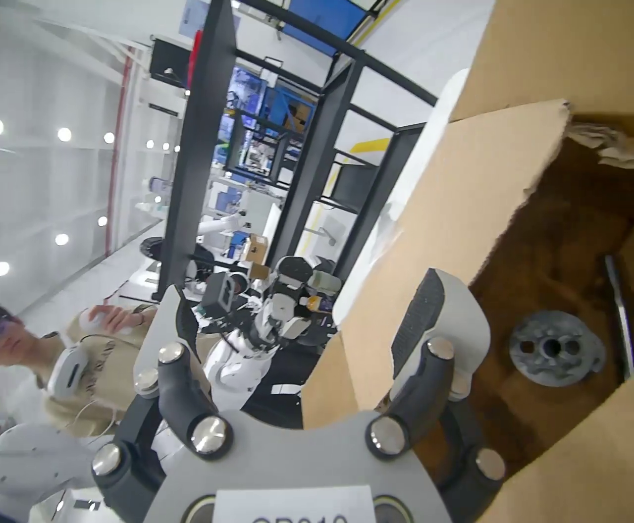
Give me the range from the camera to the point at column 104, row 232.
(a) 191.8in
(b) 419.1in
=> (a) 191.8in
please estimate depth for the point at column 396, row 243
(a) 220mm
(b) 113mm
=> (a) 220mm
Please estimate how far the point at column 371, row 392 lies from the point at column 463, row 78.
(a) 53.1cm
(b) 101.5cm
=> (a) 53.1cm
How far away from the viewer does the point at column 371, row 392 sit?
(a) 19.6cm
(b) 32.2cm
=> (a) 19.6cm
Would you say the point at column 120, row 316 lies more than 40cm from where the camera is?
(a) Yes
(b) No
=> (a) Yes
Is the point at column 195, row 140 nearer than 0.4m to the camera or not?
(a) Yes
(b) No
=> (b) No
